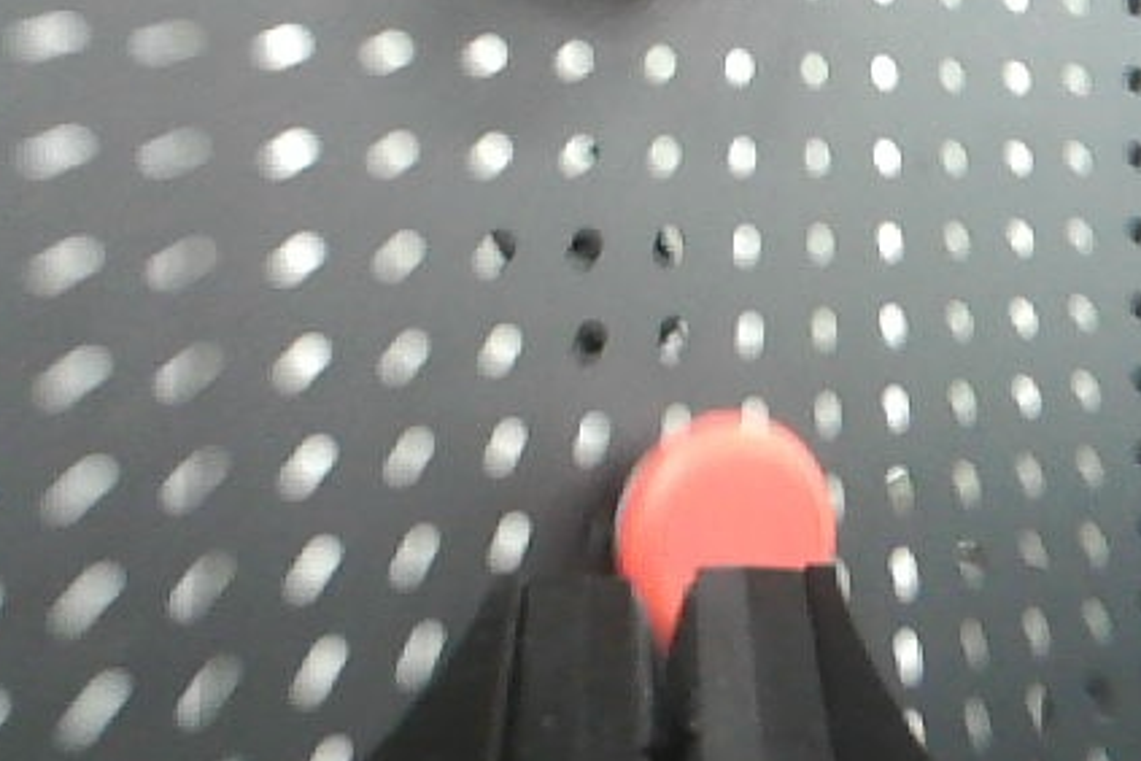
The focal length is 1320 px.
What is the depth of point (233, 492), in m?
0.197
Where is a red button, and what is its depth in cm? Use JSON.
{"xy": [724, 503], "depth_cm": 21.4}
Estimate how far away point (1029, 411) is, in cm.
26.9
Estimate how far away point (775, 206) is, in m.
0.239
